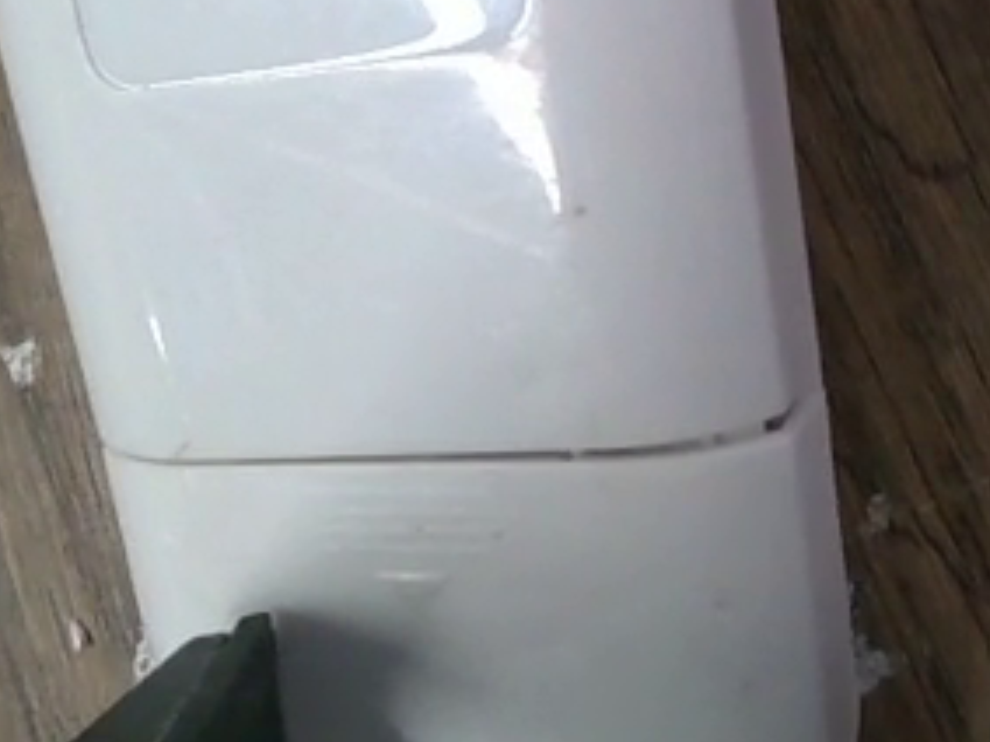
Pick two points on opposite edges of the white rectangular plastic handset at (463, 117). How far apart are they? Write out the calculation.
Actual size: about 5.2 cm
Edge pixels: (37, 172), (780, 78)
Size in the image = sqrt((780 - 37)^2 + (172 - 78)^2) = 749 px
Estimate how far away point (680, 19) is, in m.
0.082
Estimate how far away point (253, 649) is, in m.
0.088
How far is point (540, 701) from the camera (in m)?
0.091
